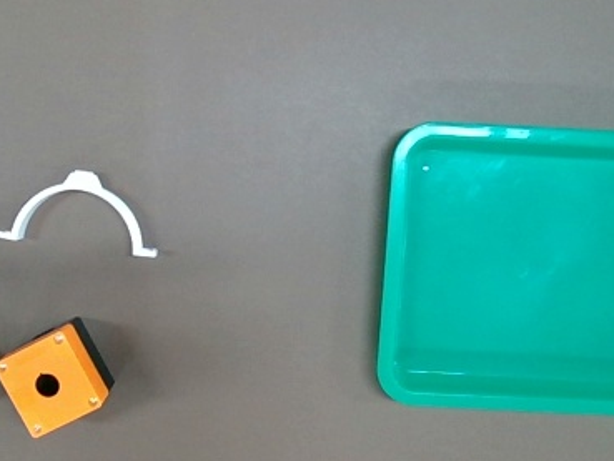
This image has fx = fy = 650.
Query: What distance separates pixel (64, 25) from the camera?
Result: approx. 58.0 centimeters
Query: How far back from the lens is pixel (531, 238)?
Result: approx. 63.6 centimeters
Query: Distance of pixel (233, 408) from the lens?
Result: approx. 62.5 centimeters
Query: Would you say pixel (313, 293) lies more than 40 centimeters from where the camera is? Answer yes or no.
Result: yes
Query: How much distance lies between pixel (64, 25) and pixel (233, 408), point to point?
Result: approx. 39.8 centimeters
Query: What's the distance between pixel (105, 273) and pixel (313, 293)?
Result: approx. 20.1 centimeters
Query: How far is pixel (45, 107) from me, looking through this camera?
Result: approx. 58.4 centimeters
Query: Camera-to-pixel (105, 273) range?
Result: approx. 60.2 centimeters
